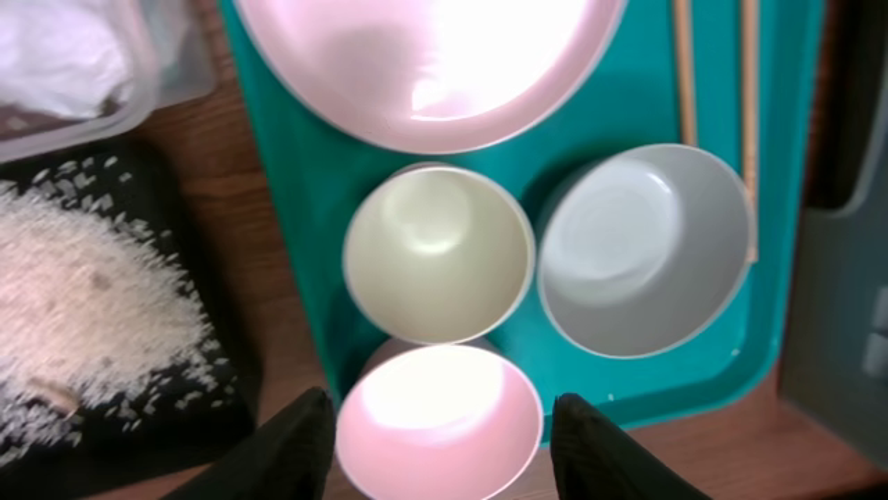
how far left-right is the thin wooden chopstick at <683, 25> relative to the hand
=> right by 5.1in
Estimate depth: the thin wooden chopstick at <683, 25>.
=> about 9.5in
